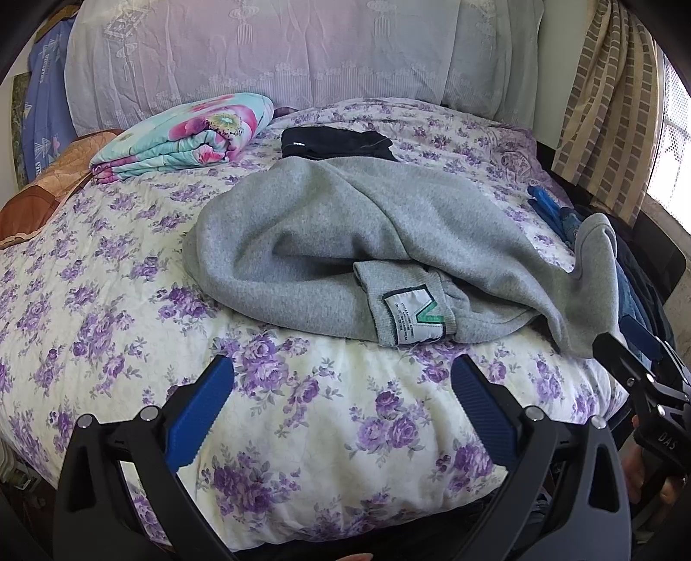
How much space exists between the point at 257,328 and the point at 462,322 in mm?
169

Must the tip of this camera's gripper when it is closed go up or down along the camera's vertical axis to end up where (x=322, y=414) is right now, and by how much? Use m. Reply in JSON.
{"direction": "down", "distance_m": 0.051}

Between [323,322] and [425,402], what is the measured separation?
0.321 ft

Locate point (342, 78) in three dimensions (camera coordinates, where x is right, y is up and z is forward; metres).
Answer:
(0.002, 0.690, 0.689)

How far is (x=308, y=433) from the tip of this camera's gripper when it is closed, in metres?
0.07

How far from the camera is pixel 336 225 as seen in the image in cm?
21.2

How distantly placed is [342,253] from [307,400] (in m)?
0.12

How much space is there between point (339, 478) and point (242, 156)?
0.61 metres

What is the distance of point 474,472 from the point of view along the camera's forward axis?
0.430 ft

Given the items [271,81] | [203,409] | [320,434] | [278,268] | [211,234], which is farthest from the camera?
[271,81]

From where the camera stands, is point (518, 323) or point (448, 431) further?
point (518, 323)

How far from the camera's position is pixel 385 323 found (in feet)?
0.65

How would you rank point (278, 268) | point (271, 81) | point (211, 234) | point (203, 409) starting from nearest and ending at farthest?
point (203, 409), point (211, 234), point (278, 268), point (271, 81)

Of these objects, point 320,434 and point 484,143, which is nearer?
point 320,434

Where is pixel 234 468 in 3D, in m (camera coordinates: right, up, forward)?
(-0.064, -0.110, 0.121)

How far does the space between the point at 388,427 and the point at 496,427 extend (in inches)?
4.16

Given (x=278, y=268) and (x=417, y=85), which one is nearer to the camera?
(x=278, y=268)

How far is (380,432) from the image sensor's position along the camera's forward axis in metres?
0.15

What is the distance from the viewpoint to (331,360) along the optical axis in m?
0.19

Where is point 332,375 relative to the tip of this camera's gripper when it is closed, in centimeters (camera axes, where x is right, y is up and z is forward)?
(-0.7, -3.1, 5.2)

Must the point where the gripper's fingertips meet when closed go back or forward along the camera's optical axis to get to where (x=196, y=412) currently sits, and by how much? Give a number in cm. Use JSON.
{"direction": "back", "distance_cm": 5.8}

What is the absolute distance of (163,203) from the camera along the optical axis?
33.6cm

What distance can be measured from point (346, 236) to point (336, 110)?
719 mm

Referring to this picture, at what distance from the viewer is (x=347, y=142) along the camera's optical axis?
0.55 metres

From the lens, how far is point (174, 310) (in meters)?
0.19

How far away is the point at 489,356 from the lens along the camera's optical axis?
0.20 metres

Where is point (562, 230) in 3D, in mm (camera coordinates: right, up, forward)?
(499, 122, 433)
